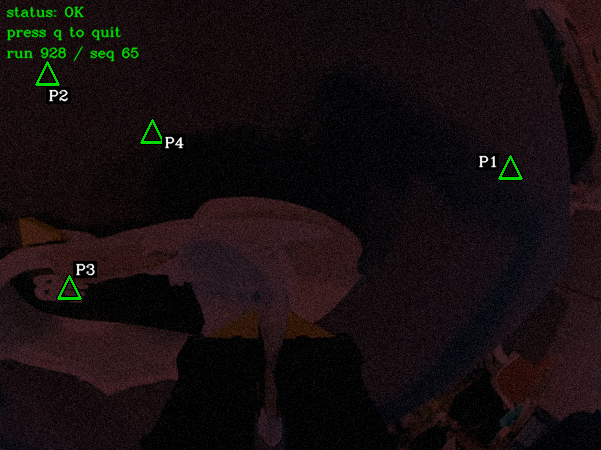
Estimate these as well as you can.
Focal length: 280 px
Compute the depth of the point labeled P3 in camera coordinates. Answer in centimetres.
14.8cm
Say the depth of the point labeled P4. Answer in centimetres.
18.5cm
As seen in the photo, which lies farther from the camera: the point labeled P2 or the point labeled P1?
The point labeled P1
